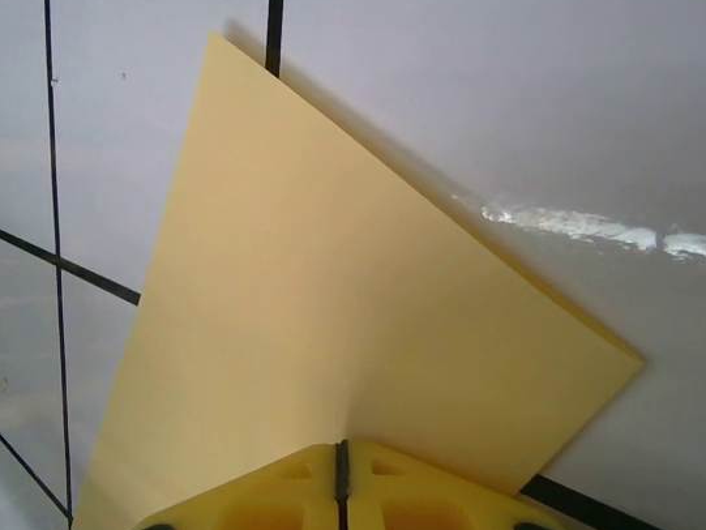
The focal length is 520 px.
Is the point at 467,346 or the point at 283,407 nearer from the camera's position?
the point at 467,346

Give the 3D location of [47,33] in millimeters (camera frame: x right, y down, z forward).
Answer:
(-92, -70, 152)

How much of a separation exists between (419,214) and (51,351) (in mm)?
161

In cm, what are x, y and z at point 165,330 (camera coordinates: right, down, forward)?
(-4.7, 1.7, 12.7)

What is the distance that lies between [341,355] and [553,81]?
54 mm

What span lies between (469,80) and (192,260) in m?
0.072

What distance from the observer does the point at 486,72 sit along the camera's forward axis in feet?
0.235

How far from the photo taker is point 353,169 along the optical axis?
86mm

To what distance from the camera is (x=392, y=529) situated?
69mm

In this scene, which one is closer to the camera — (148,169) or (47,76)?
(148,169)

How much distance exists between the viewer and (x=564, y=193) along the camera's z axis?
0.067 m

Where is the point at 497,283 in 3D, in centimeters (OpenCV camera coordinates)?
(2.0, 0.3, 7.3)

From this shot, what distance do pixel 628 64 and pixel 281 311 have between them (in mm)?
68

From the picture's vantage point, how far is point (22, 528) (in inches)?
8.95

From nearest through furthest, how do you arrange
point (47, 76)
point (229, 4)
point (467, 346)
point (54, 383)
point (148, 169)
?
1. point (467, 346)
2. point (229, 4)
3. point (148, 169)
4. point (47, 76)
5. point (54, 383)

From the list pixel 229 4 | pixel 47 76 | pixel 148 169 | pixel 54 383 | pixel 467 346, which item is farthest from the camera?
pixel 54 383

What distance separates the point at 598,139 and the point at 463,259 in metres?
0.023

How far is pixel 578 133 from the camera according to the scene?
2.57 inches

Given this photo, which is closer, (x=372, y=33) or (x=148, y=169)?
(x=372, y=33)

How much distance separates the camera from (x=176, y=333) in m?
0.124

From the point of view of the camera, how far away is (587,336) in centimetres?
6.6

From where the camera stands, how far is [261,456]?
108mm
